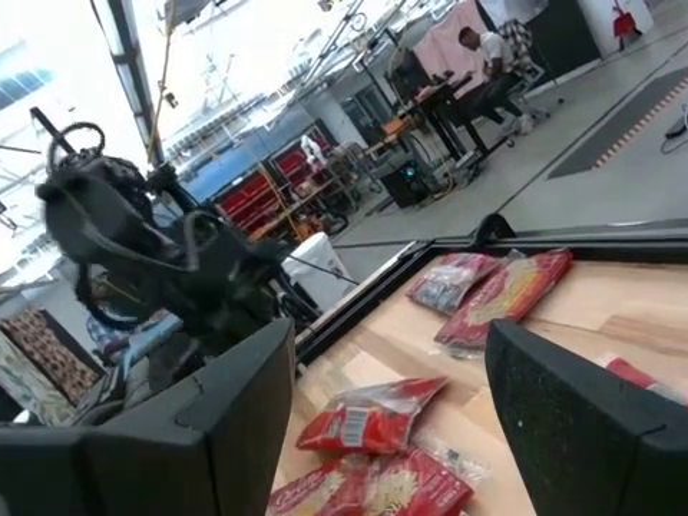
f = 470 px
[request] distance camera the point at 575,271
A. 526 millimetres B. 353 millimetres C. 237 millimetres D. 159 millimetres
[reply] A. 526 millimetres
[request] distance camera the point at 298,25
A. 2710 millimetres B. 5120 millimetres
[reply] B. 5120 millimetres
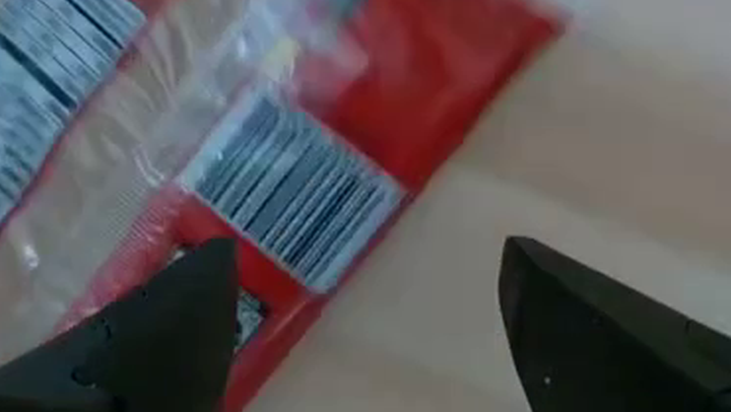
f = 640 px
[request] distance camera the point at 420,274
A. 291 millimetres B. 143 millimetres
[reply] B. 143 millimetres
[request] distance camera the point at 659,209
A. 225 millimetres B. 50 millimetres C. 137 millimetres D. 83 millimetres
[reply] C. 137 millimetres
